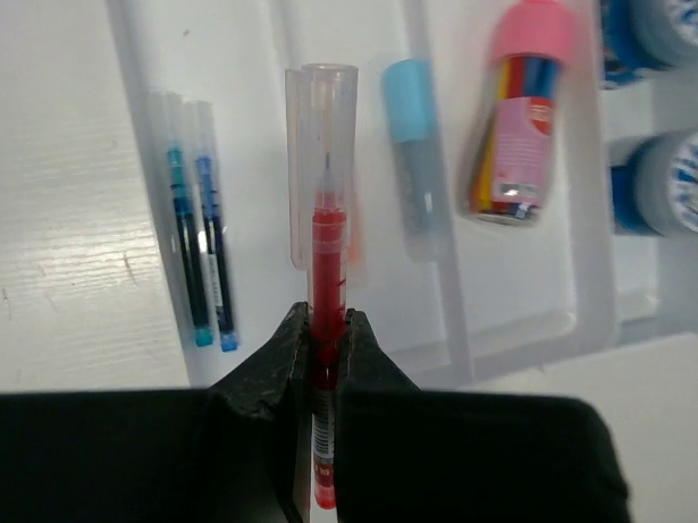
The estimated depth of the red pen seen at (328, 235) from the camera is 11 cm.
From the lens, point (687, 269) is about 31 cm away.
Point (616, 390) is more remote from the camera than point (415, 288) by 5 cm.
Of point (104, 121) and point (586, 200), the one sitting further away is point (586, 200).
Measured from the camera, the closer of point (461, 244) and point (356, 364) is point (356, 364).
